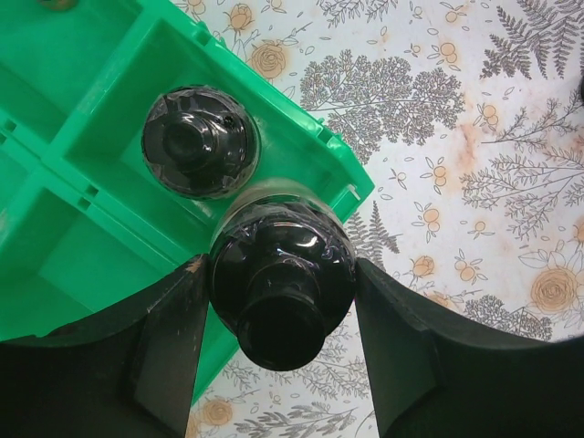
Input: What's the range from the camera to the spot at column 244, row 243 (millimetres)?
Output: around 124 mm
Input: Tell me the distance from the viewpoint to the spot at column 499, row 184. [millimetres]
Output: around 293 mm
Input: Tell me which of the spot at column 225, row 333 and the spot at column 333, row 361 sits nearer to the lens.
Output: the spot at column 225, row 333
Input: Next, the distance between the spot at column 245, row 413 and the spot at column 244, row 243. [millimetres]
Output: around 262 mm
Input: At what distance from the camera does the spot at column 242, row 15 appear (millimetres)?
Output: around 277 mm
